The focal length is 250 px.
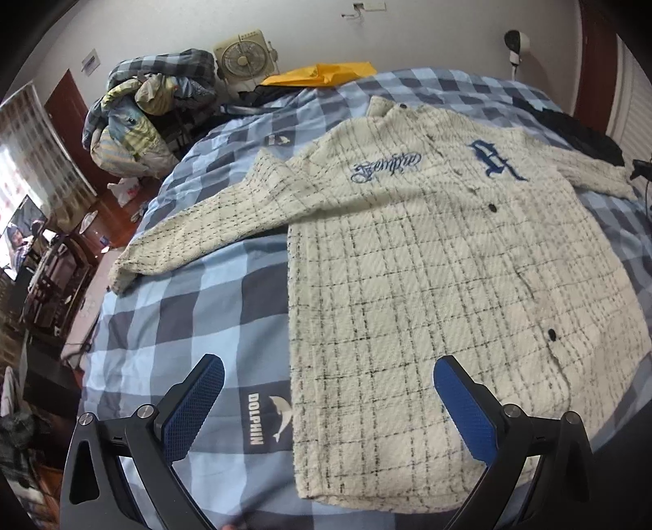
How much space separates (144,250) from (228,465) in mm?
393

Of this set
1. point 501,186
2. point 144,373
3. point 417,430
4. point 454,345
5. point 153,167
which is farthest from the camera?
point 153,167

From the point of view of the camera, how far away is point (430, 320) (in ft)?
0.784

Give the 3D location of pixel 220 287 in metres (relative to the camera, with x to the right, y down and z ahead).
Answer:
(-0.149, 0.007, 0.317)

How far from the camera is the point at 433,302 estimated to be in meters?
0.248

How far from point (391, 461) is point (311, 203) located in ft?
1.076

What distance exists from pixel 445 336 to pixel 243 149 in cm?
58.7

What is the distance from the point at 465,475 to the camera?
0.148 meters

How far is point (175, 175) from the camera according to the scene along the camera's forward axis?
0.570m

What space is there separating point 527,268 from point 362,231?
0.218m

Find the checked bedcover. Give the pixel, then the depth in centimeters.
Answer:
(171,326), 29.9 centimeters

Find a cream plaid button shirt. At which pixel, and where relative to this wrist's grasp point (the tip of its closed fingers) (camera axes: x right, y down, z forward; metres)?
(427,261), offset (0.112, -0.058, 0.143)

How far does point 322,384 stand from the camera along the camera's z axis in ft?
0.728

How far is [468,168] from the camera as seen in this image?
346 millimetres

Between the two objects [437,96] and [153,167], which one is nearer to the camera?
[437,96]

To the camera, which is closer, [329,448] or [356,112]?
[329,448]

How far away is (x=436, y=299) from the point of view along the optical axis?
0.814 ft

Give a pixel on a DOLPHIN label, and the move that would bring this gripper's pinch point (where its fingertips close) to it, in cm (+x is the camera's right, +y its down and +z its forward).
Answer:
(269, 416), offset (-6.0, 9.9, 8.7)

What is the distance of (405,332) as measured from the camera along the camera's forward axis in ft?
0.782

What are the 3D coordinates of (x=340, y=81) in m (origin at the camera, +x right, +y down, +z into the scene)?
(0.035, -0.690, 0.662)

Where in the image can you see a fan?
(245, 61)

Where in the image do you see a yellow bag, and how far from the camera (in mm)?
[322, 73], 640 mm
